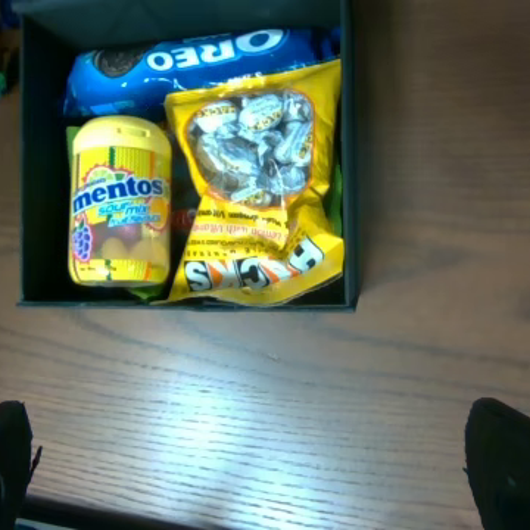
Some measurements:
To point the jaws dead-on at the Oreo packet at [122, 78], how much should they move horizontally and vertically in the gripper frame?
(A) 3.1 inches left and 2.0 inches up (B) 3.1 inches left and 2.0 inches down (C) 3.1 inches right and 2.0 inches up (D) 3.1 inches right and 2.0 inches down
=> (A)
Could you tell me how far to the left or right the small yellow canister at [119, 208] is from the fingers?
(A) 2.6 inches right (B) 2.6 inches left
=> (B)
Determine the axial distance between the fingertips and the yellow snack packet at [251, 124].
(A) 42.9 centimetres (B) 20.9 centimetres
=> (B)
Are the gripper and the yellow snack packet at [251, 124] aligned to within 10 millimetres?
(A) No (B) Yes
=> (A)
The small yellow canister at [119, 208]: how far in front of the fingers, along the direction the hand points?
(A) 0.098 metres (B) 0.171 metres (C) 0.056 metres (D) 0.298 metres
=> (B)
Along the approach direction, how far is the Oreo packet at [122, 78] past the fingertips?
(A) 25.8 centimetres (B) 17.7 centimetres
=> (A)
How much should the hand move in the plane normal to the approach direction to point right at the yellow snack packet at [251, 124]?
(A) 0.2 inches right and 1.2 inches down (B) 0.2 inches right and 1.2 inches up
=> (B)
